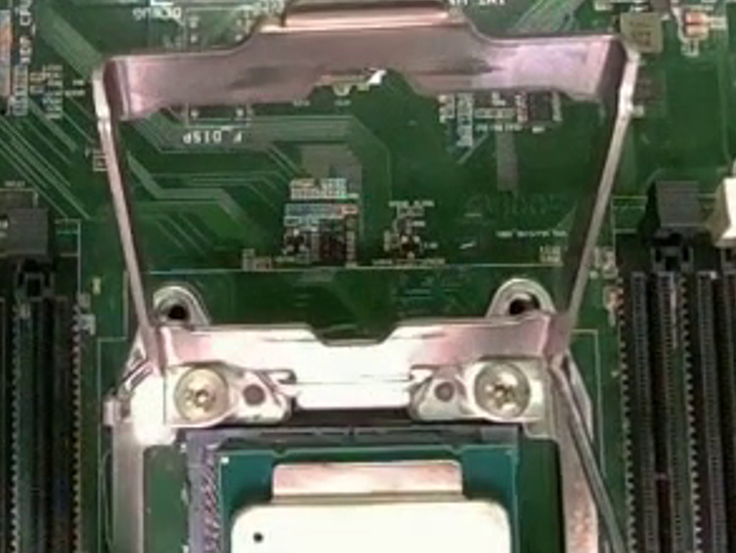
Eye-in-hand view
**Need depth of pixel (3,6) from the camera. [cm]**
15.9 centimetres

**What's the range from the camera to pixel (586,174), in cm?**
16.6 centimetres

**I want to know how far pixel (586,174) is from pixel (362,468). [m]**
0.059 metres

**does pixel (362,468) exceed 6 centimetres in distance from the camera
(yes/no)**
yes

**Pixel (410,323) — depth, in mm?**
161 millimetres

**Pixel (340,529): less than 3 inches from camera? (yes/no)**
no

